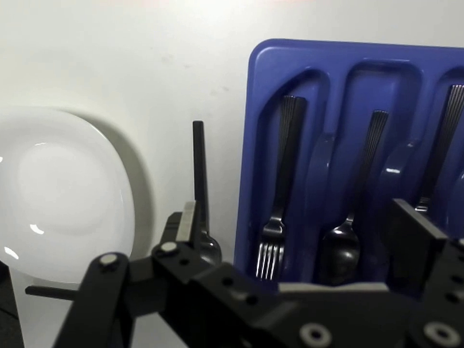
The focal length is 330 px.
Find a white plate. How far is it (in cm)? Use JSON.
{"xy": [43, 178], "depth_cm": 39.8}
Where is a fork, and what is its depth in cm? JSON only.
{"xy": [270, 253], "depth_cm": 35.7}
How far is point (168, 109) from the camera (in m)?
0.35
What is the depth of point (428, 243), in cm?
12.1
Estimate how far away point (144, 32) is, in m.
0.33
